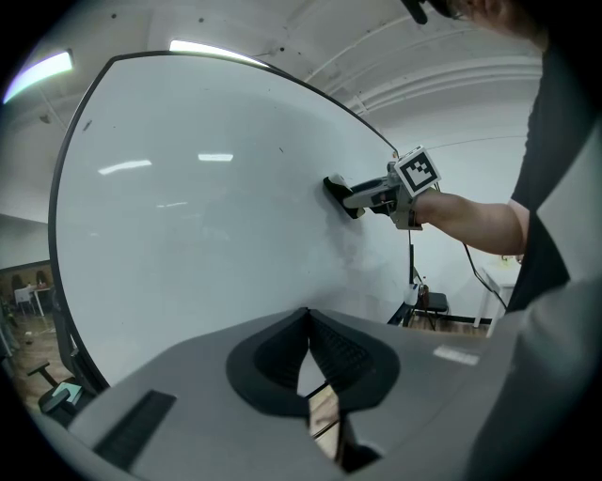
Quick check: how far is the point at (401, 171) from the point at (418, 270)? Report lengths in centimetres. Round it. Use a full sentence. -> Between the point at (401, 171) and the point at (418, 270), the distance is 187 centimetres.
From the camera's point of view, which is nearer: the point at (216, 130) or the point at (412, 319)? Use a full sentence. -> Looking at the point at (216, 130) and the point at (412, 319), the camera sits closer to the point at (216, 130).
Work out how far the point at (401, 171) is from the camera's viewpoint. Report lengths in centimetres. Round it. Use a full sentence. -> The distance between the lens and the point at (401, 171) is 20 centimetres.
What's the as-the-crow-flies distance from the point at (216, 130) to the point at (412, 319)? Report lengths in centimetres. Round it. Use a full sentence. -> Going straight from the point at (216, 130) to the point at (412, 319) covers 234 centimetres.
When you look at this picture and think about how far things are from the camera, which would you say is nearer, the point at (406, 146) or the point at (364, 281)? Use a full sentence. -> Out of the point at (406, 146) and the point at (364, 281), closest to the camera is the point at (364, 281).
